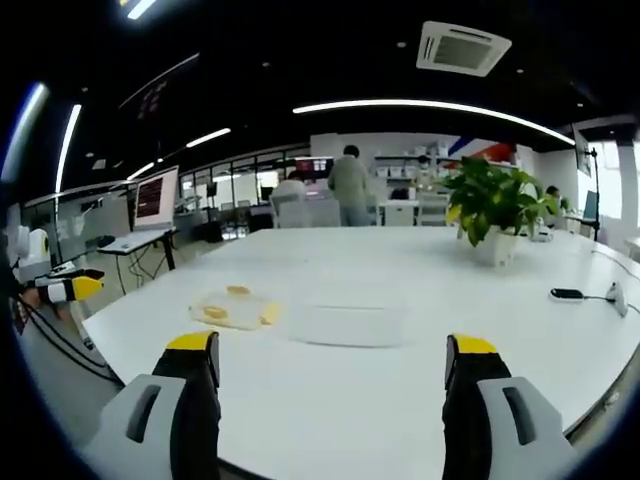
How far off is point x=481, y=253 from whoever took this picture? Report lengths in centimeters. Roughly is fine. 52 centimeters.
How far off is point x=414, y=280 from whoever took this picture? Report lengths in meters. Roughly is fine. 0.49 meters.
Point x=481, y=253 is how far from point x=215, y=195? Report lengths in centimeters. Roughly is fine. 552 centimeters.
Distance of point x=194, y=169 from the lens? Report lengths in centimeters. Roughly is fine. 503 centimeters.
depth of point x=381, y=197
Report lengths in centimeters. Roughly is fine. 323 centimeters.
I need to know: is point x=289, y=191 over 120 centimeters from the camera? Yes.
